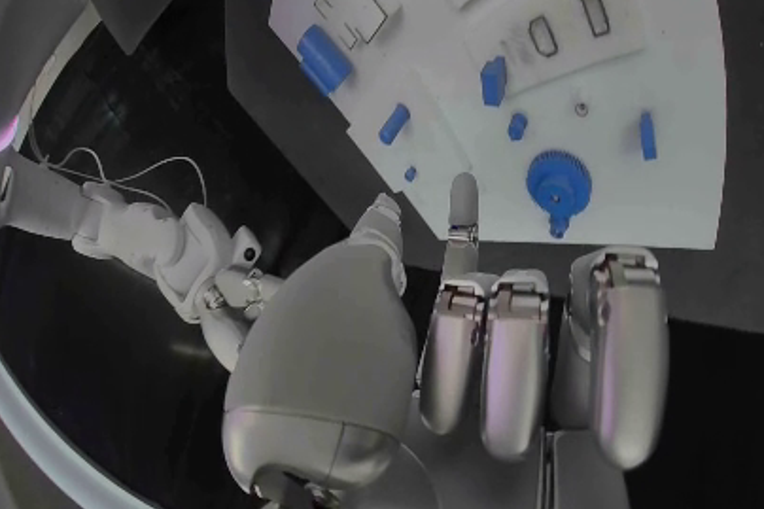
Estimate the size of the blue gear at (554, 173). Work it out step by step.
Real size ≈ 5.6 cm
Opposite edges: (542, 151), (576, 215)
Apparent size = √((576 - 542)² + (215 - 151)²) = 72 px
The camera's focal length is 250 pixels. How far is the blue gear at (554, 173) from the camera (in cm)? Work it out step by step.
Depth = focal length · real size / apparent size = 250 · 5.6 / 72 = 19.4 cm
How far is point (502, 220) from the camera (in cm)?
29.5
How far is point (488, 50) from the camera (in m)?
0.156
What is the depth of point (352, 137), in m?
0.324
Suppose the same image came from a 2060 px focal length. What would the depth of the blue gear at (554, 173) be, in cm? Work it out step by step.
Depth = focal length · real size / apparent size = 2060 · 5.6 / 72 = 160.2 cm
